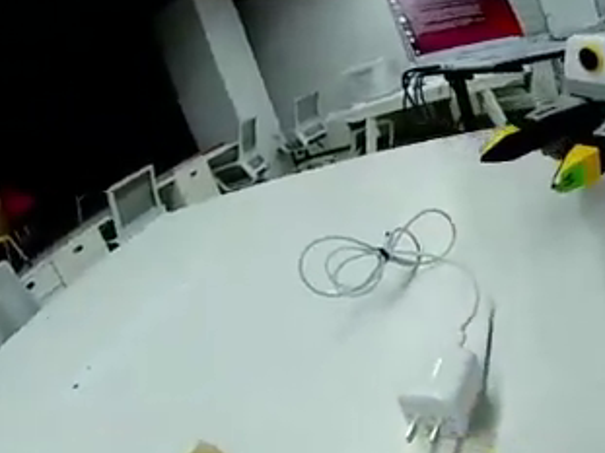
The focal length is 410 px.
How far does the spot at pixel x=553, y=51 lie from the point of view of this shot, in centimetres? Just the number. 63.4
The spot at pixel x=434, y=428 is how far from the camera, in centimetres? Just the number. 18.8
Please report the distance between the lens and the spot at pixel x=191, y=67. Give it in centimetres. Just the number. 401.5
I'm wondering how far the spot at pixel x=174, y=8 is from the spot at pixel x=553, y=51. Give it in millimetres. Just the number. 4174
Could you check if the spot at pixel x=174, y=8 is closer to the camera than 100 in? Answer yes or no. No
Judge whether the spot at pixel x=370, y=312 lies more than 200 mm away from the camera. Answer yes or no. Yes
